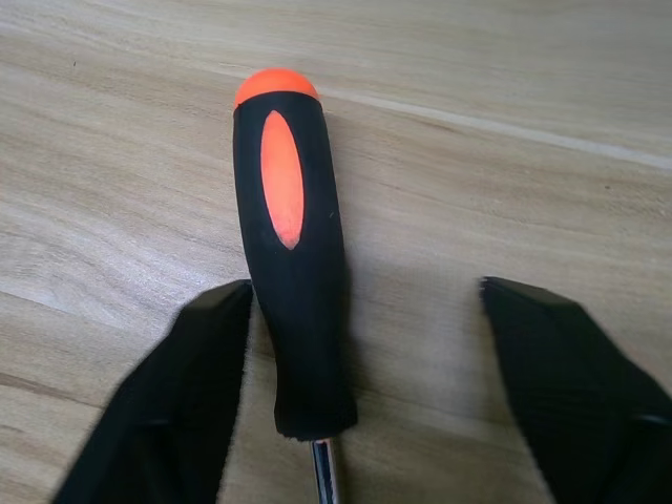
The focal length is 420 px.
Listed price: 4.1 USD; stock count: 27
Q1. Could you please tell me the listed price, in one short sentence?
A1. The listed price is 4.1 USD.

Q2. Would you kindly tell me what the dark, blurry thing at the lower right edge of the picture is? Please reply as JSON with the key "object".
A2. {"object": "gripper finger"}

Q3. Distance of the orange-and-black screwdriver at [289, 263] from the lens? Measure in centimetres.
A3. 9.2 cm

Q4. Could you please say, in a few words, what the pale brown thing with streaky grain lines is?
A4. A wood-grain surface

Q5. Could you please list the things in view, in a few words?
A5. A screwdriver, two dark gripper fingers, a wood-grain surface

